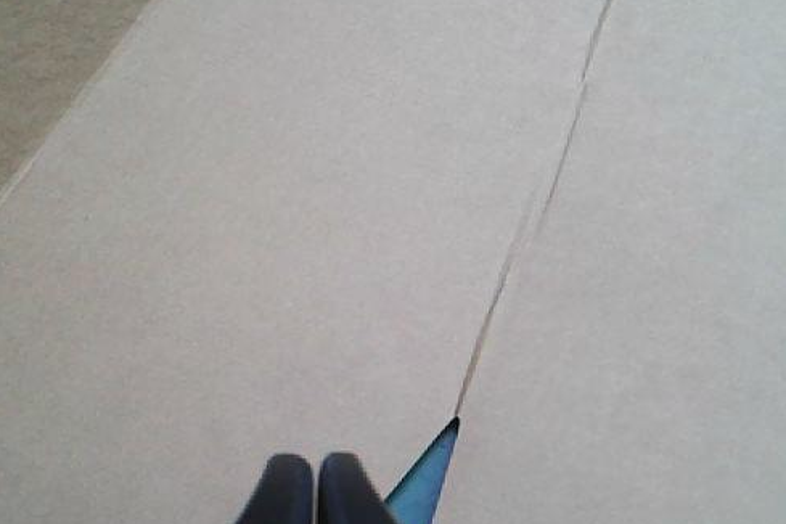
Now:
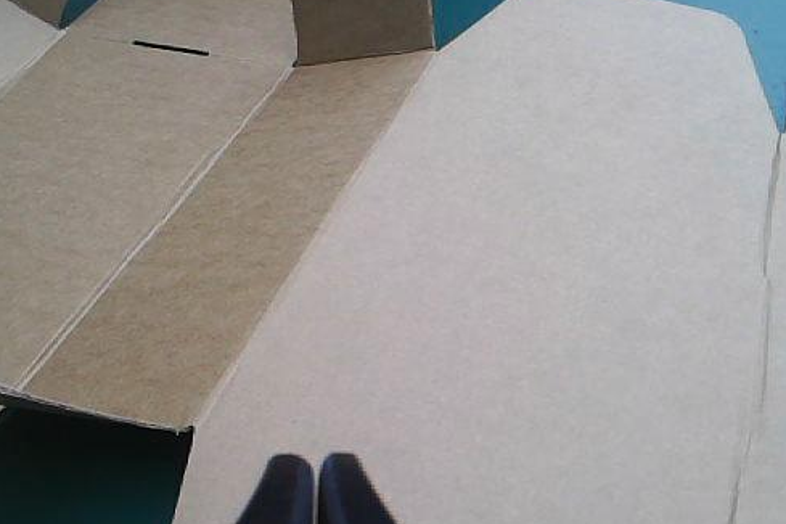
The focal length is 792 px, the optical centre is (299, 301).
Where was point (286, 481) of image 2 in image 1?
on the gripper
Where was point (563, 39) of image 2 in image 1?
out of view
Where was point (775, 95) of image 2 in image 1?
out of view
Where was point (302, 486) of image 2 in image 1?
on the gripper
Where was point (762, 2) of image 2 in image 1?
out of view
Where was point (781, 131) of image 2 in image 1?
out of view
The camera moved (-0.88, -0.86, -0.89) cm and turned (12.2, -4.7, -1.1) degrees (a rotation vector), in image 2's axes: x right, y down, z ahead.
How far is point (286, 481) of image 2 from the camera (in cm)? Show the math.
Match in image 1: it moves with the camera, so can't triangulate
Depth: about 10.7 cm
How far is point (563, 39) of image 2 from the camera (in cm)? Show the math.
Match in image 1: out of view, so can't triangulate
Depth: about 49.0 cm
